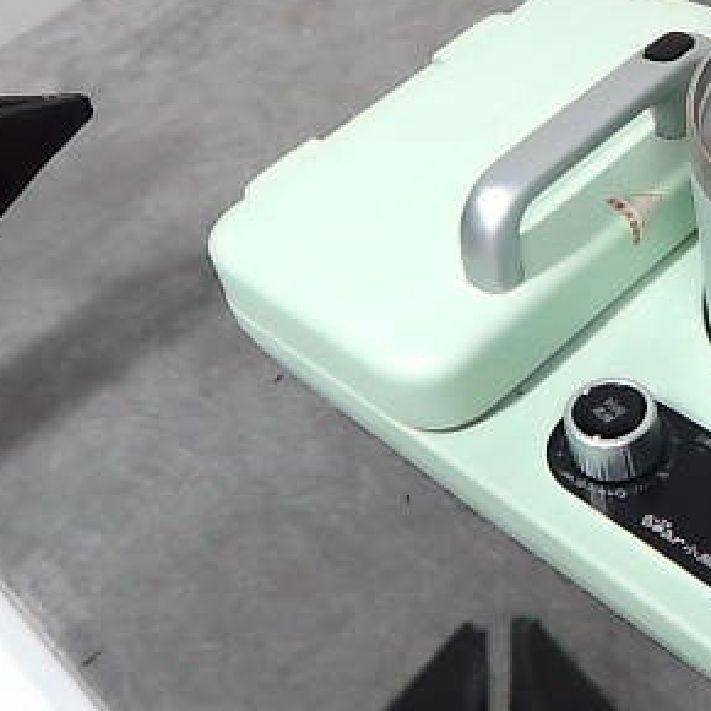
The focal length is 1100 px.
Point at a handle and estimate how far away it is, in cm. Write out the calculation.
Pixel: (650, 79)
Edges: (464, 260), (707, 42)
Size in the image = √((707 − 464)² + (260 − 42)²) = 326 px
Physical size ≈ 13.1 cm
Depth = focal length × physical size ÷ size in the image = 1100 × 13.1 ÷ 326 = 44.2 cm
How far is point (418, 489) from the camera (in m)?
0.477
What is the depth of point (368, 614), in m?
0.438
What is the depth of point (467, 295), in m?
0.422
